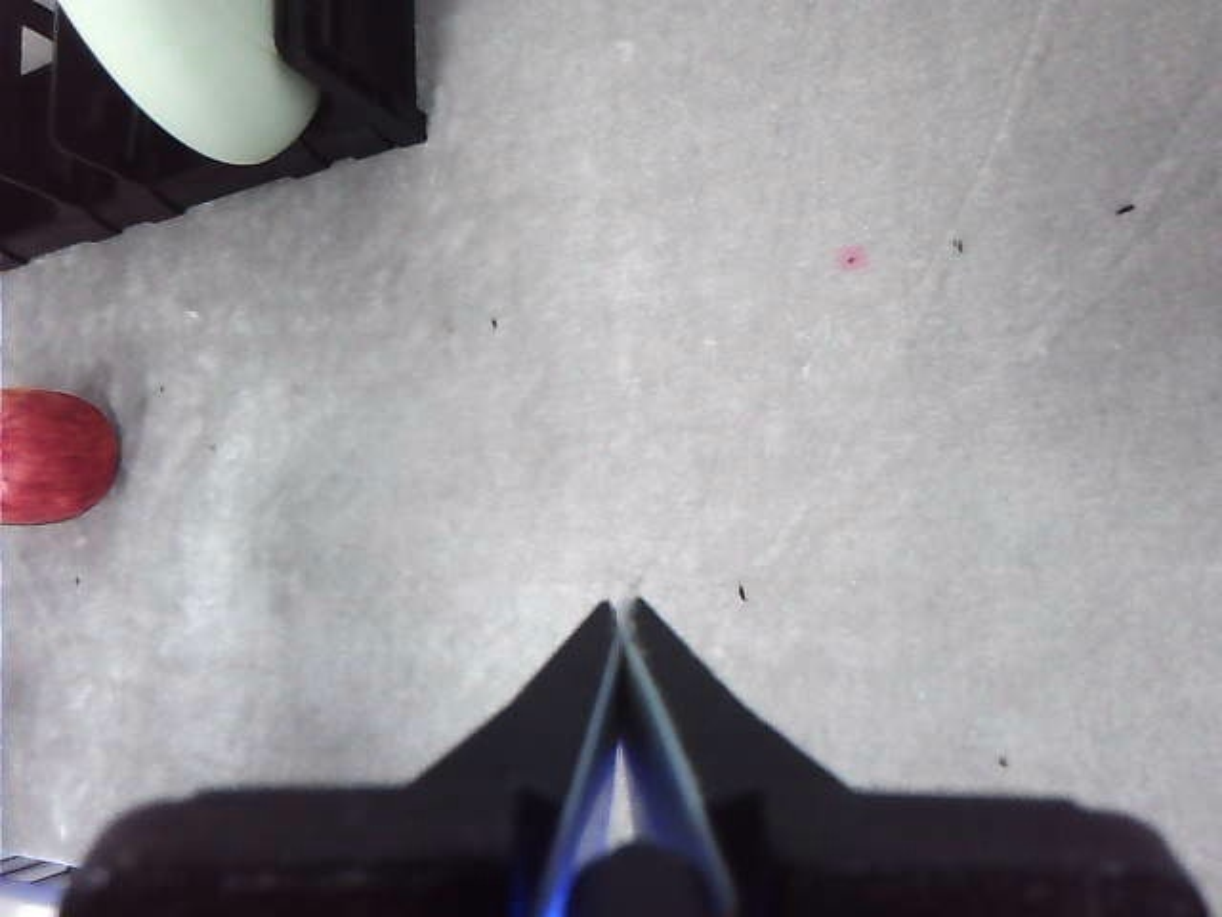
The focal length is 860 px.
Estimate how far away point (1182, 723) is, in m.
0.269
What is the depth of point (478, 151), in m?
0.404
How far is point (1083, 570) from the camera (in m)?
0.285
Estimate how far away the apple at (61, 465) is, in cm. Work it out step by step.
Real size ~ 6.9 cm
Endpoints: (61, 392), (61, 522)
Apparent size = 522 - 392 = 130 px
Distance from the camera = focal length * real size / apparent size = 860 * 6.9 / 130 = 45.6 cm
